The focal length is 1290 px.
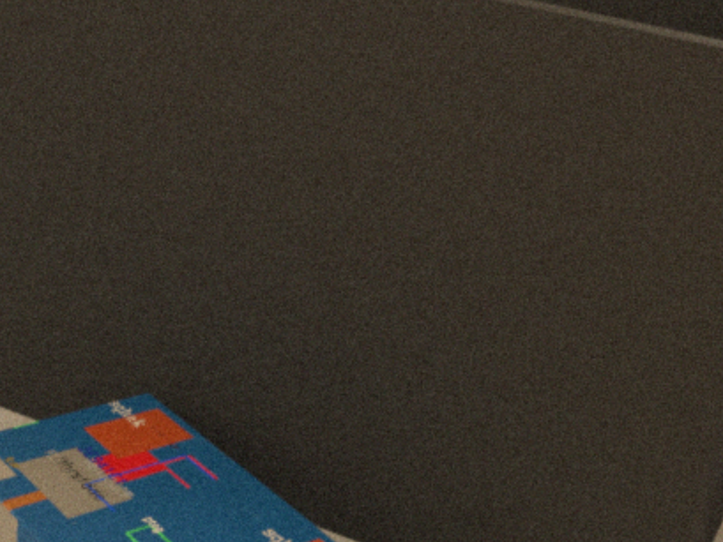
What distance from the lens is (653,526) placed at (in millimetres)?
450

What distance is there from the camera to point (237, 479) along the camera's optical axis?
18.67 inches

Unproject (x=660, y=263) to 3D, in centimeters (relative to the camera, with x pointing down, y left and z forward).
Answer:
(-0.2, -9.8, 42.0)

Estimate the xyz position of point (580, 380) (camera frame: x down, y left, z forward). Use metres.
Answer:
(0.038, -0.076, 0.446)

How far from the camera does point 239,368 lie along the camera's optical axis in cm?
51.3

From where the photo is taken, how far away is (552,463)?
0.46 m

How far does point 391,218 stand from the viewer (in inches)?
18.17

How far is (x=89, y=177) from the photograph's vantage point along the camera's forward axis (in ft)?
1.70

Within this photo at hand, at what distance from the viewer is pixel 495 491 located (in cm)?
47.5

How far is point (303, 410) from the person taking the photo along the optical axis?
505mm

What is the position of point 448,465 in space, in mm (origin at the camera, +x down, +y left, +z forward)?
(73, -32, 482)

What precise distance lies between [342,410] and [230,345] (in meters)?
0.05

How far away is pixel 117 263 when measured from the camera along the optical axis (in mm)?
525
